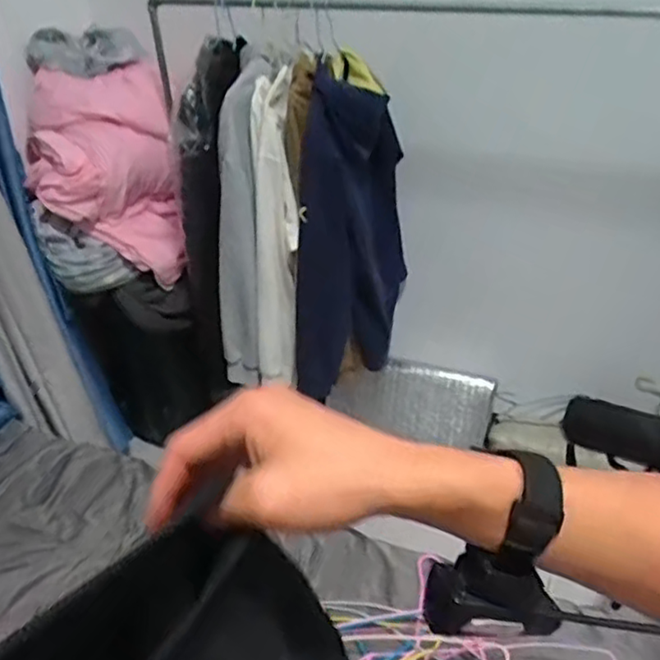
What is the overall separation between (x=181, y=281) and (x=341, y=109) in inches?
25.82

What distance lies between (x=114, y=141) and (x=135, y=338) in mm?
572

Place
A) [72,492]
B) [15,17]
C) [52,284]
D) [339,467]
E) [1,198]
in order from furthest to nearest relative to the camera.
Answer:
1. [15,17]
2. [52,284]
3. [1,198]
4. [72,492]
5. [339,467]

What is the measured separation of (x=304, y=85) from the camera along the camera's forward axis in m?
1.39

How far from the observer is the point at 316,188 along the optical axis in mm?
1434

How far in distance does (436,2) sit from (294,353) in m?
0.84

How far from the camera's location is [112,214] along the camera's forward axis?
1.72 m

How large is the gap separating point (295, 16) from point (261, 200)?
44.1cm

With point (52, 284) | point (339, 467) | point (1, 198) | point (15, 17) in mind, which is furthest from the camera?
point (15, 17)

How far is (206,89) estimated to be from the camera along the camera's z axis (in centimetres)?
150.2

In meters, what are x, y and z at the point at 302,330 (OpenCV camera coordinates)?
(-0.068, 0.001, 1.613)

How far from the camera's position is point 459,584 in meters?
0.35

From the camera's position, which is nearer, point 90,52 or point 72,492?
point 72,492

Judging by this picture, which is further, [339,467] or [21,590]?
[21,590]

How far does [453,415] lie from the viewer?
2073mm

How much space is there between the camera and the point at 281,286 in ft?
5.06

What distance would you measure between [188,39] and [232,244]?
1.837 feet

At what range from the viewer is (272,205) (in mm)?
1459

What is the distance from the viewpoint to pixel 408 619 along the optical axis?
3.705 feet

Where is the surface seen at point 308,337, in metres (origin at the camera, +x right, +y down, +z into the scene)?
(-0.054, 0.019, 1.624)

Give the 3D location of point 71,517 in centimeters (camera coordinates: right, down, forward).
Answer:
(-54.4, 39.4, 137.9)

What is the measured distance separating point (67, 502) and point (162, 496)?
1195 mm

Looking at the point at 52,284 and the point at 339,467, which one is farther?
the point at 52,284
